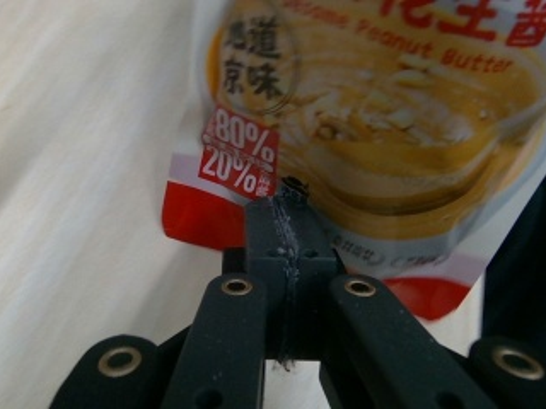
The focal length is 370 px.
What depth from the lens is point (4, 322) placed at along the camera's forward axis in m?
0.098

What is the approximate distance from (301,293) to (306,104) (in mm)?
47

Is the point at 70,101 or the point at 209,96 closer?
the point at 209,96

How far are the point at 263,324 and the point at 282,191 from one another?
0.147ft

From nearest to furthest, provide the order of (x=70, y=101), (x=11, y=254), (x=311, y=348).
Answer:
(x=311, y=348) → (x=11, y=254) → (x=70, y=101)

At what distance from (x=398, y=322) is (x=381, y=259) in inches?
1.41

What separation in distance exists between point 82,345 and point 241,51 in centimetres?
9.1

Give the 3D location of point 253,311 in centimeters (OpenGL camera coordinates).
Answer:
(-0.3, -1.8, -6.3)

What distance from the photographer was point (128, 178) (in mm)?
123

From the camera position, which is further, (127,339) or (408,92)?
(408,92)

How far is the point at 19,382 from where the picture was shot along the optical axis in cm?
9.5

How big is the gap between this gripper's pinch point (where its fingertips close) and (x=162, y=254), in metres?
0.037

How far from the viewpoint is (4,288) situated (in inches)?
3.99

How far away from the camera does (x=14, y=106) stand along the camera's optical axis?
12.0 cm

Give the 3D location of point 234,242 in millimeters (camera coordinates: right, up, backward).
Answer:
(-11, -11, -102)

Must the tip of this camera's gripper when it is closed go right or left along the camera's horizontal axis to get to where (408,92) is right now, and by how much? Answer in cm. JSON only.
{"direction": "right", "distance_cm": 3.2}

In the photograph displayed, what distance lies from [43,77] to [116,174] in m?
0.047

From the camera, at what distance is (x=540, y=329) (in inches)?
8.02

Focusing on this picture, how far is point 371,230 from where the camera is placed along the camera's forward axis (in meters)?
0.097

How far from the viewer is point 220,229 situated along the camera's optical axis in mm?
103

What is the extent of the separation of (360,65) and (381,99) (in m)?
0.010

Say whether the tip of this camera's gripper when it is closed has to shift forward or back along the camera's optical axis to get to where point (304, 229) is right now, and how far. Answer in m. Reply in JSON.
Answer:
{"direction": "back", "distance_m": 0.027}

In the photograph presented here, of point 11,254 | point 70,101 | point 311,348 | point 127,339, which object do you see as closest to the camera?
point 127,339

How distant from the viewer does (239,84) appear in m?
0.092

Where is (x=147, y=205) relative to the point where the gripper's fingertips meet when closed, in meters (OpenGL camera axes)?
(-0.042, 0.007, -0.007)

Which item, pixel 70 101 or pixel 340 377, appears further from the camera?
pixel 70 101

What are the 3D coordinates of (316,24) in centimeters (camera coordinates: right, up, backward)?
(1.0, 4.0, -8.4)
